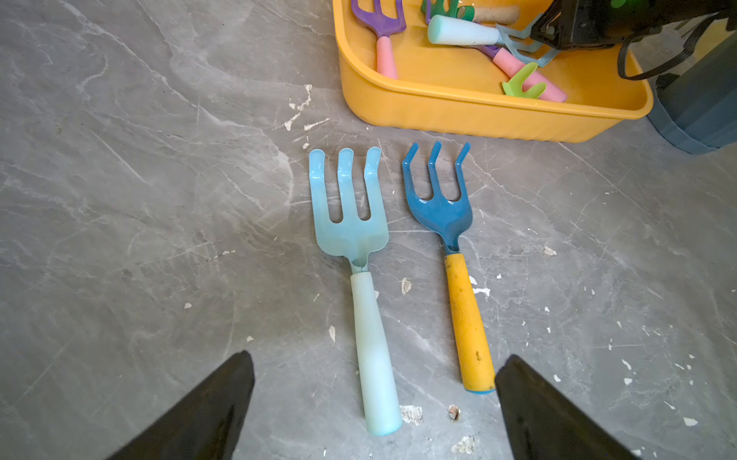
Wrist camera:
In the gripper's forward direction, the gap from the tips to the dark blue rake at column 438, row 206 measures seventeen centimetres.
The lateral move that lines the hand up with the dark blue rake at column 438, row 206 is seven centimetres to the right.
